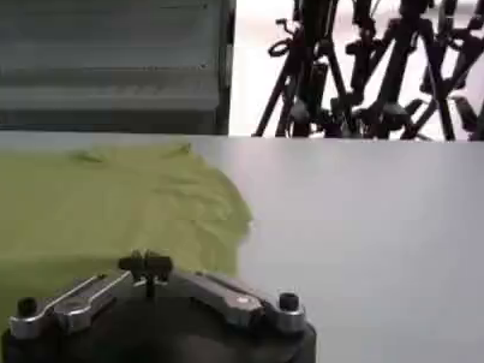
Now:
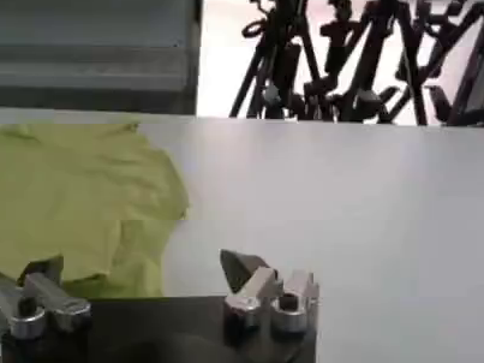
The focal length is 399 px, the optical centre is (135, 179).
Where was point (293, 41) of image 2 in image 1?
[320, 60]
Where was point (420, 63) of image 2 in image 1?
[445, 75]
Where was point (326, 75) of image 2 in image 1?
[351, 90]
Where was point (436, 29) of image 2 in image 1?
[459, 43]
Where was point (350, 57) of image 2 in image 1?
[374, 72]
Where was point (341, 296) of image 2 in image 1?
[392, 293]
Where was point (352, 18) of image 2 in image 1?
[376, 36]
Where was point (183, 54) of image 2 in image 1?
[213, 74]
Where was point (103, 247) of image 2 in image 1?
[186, 255]
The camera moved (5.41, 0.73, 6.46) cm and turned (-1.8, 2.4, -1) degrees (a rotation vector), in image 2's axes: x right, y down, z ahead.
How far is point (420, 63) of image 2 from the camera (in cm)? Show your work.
Match in image 1: (445, 75)
Lens distortion: small
Without the rotation = (445, 75) rotated by (1.8, -2.4, 1) degrees = (423, 70)
Shift in y = 70 - 63 = 7 px, too small to triangulate
Estimated depth ≈ 125.3 cm
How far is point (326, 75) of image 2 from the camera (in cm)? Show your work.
Match in image 1: (351, 90)
Lens distortion: small
Without the rotation = (351, 90) rotated by (1.8, -2.4, 1) degrees = (333, 82)
Shift in x = 333 - 326 = 7 px, too small to triangulate
Estimated depth ≈ 110.8 cm
